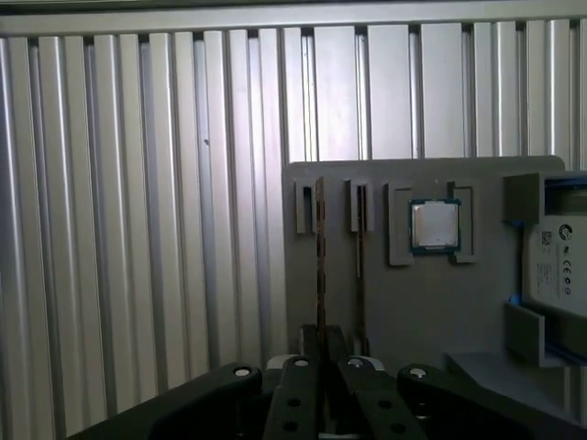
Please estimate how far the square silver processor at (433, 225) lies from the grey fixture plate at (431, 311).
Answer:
Approx. 65 millimeters.
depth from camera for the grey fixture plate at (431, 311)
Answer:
Approx. 264 millimeters.
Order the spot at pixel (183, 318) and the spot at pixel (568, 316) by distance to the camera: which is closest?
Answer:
The spot at pixel (568, 316).
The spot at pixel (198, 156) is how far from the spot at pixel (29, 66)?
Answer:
Approx. 139 millimeters.
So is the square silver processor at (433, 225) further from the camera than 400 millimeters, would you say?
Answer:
Nope.
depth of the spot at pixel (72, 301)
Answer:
Approx. 268 millimeters.
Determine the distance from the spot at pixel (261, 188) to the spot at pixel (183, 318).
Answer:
Approx. 113 millimeters.
